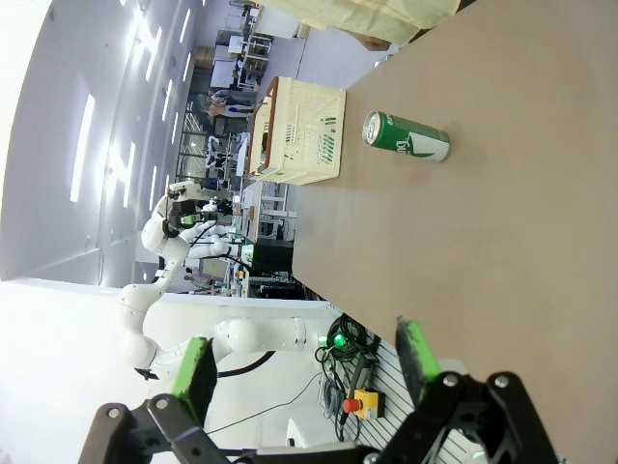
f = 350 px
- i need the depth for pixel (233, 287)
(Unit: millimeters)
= 3599
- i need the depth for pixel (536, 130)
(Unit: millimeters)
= 342
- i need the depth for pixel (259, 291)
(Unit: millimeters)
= 4046
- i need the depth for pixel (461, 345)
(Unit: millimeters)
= 447
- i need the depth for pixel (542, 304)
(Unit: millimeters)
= 326
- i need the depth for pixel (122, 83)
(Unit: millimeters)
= 3665
